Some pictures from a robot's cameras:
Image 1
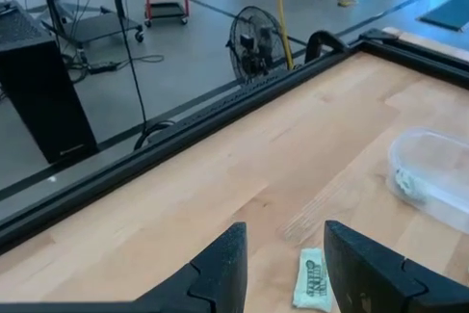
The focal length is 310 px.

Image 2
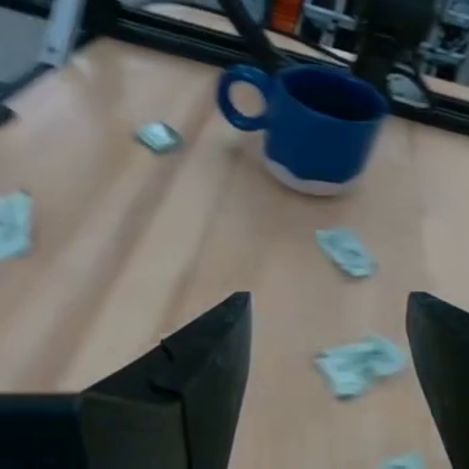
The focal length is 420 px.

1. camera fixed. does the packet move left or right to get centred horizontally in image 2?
left
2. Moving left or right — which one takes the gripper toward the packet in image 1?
right
